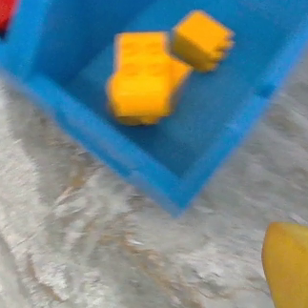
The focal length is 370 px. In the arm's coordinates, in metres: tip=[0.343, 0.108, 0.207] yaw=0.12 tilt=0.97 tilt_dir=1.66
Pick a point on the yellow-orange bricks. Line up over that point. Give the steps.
Yellow-orange bricks: pixel (152, 69)
Spot straight below the gripper: (102, 290)
Offset right in the picture ≈ 0.031 m
Offset up in the picture ≈ 0.122 m
Picture right, in the arm's axes = (cos(yaw), sin(yaw)) = (cos(0.12), sin(0.12)) = (0.993, 0.120)
Picture up, in the arm's axes = (-sin(yaw), cos(yaw)) = (-0.120, 0.993)
Move = offset right × picture right + offset up × picture up = 0.031 × (0.993, 0.120) + 0.122 × (-0.120, 0.993) = (0.016, 0.125) m
Target = tip + move = (0.343, 0.108) + (0.016, 0.125) = (0.359, 0.233) m
Distance to move = √(0.016² + 0.125²) = 0.126 m
Lined up before the move (within 0.02 m)? 0.126 ≥ 0.02, so no
